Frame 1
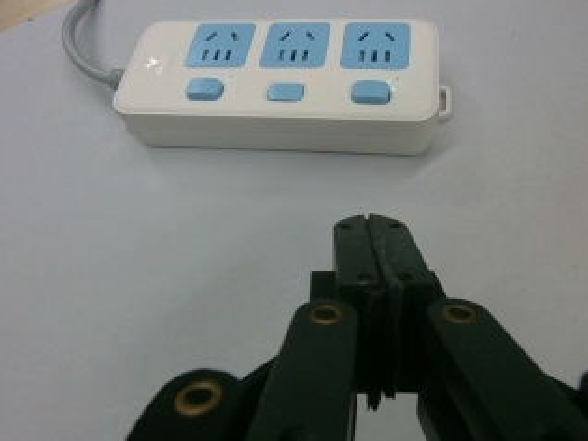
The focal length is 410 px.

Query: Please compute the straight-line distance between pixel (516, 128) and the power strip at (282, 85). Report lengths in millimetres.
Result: 126
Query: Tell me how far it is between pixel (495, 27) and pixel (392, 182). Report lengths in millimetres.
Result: 132
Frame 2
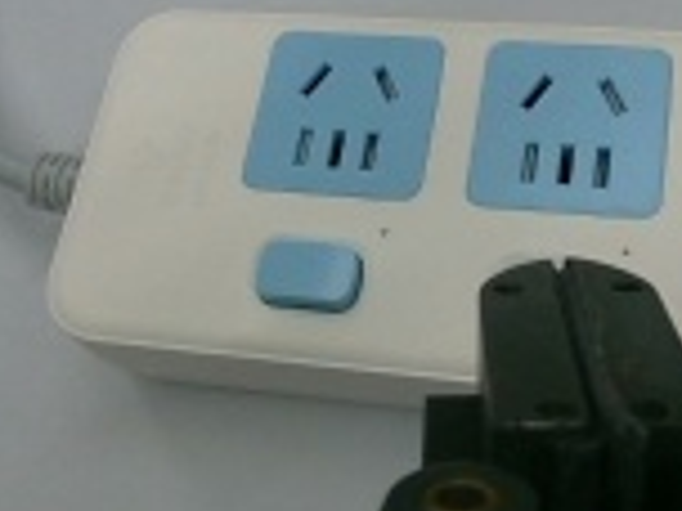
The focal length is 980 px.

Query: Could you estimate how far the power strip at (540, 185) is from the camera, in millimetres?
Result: 168
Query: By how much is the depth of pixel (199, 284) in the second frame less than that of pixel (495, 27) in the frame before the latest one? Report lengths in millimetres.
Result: 64
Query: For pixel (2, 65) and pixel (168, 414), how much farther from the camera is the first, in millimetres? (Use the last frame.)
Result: 46
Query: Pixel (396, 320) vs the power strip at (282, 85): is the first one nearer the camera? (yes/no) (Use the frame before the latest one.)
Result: Yes.
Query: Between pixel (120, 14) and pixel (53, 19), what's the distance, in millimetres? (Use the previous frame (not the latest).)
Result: 52
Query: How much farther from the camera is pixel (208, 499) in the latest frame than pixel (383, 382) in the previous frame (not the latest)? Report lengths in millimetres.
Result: 115
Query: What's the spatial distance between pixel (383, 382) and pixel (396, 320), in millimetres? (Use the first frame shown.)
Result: 13
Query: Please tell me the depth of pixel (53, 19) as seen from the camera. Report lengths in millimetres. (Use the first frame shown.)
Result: 314
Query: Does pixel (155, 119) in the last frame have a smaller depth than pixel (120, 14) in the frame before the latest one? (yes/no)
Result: Yes.
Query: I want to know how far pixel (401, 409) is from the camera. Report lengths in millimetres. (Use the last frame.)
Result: 190
